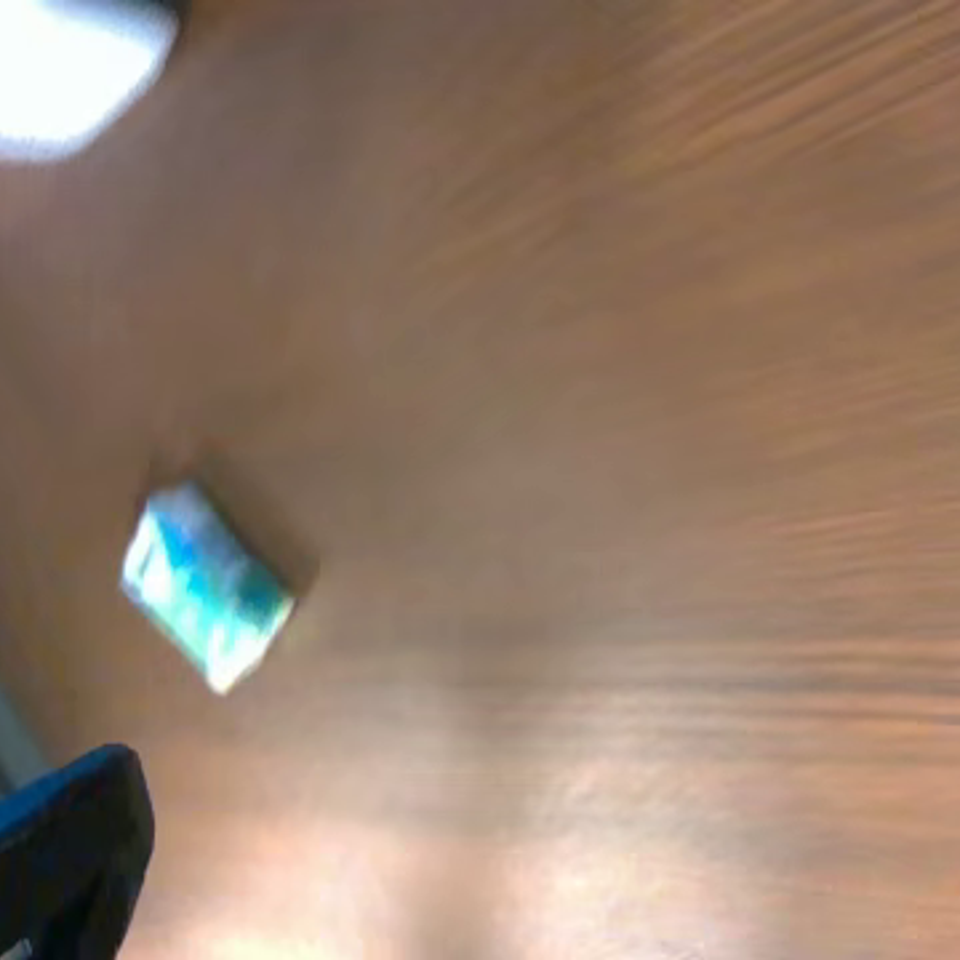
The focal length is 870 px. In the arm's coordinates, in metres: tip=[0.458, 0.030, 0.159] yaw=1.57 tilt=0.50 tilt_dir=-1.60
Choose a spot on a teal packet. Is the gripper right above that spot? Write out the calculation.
Teal packet: at (212, 596)
Spot straight below the gripper: (877, 386)
Gap right in the image ≈ -0.254 m
Gap up in the image ≈ -0.126 m
Image right, in the arm's axes = (cos(yaw), sin(yaw)) = (cos(1.57), sin(1.57)) = (0.001, 1.000)
Image up, in the arm's axes = (-sin(yaw), cos(yaw)) = (-1.000, 0.001)
Move = gap right · image right + gap up · image up = -0.254 · (0.001, 1.000) + (-0.126) · (-1.000, 0.001) = (0.126, -0.254) m
Target = tip + move = (0.458, 0.030) + (0.126, -0.254) = (0.584, -0.224) m
Distance to move = √(0.126² + (-0.254)²) = 0.284 m
Lined up (within 0.02 m)? 0.284 ≥ 0.02, so no
